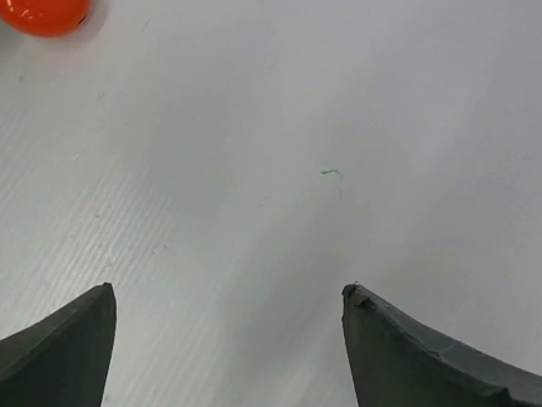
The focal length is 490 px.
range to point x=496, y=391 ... 0.071 metres
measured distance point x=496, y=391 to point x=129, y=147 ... 0.211 metres
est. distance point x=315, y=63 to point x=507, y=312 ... 0.156 metres
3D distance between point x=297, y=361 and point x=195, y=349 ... 0.051 metres
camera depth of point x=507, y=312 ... 0.246 metres
